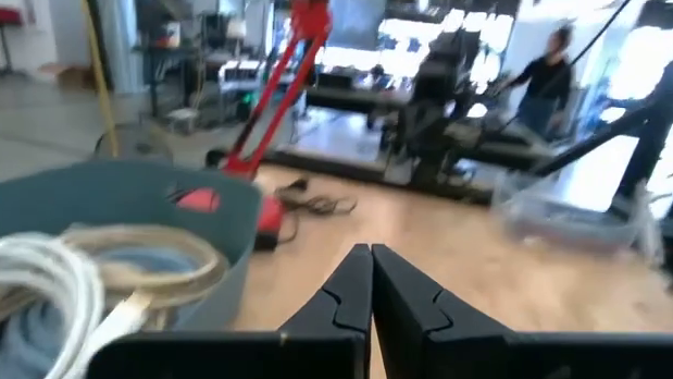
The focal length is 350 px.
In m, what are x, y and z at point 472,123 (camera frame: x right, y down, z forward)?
(0.205, -0.099, 0.533)

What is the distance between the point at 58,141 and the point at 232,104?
2.128 metres

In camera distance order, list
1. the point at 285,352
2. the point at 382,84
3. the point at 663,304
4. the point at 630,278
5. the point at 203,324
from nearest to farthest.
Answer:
the point at 285,352
the point at 203,324
the point at 663,304
the point at 630,278
the point at 382,84

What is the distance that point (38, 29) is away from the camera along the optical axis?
4880mm

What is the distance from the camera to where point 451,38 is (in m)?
0.557

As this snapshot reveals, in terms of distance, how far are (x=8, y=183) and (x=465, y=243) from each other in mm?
532

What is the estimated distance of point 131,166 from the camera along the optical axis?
13.97 inches

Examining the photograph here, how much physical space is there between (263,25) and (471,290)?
507.2 centimetres

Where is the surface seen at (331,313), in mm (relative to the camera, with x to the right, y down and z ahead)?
(-1, 23, 64)

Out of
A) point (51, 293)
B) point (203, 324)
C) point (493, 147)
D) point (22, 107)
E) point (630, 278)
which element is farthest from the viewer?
point (22, 107)

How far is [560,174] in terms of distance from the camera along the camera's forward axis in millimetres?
689

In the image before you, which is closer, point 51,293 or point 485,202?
point 51,293

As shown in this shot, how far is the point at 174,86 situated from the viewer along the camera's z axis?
15.528ft

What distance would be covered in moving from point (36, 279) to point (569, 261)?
0.614 meters

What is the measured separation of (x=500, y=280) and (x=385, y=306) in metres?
0.421

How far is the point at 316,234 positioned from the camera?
50.5 centimetres

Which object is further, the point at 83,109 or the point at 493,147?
the point at 83,109

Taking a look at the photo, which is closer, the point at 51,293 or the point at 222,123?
the point at 51,293

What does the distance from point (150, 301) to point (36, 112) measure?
5.275 m

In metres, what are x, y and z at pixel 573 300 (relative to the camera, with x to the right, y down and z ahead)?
(0.288, 0.134, 0.423)

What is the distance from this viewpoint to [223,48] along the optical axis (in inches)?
185.70

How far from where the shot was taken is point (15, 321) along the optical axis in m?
0.237

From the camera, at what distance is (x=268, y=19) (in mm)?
4756
